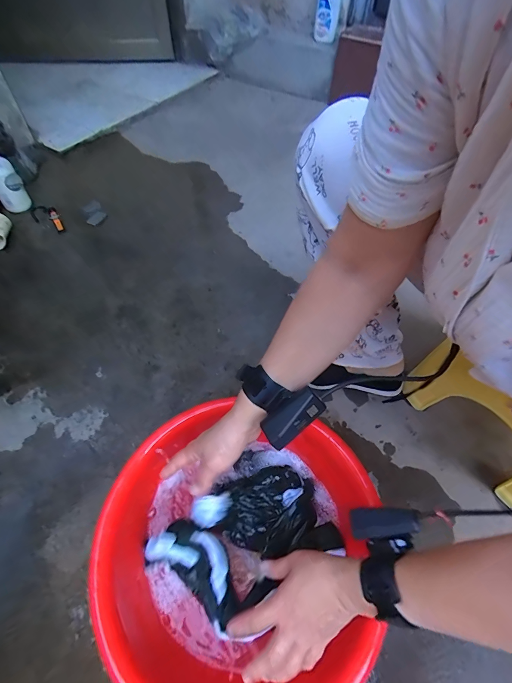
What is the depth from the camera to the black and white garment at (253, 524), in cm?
45.4
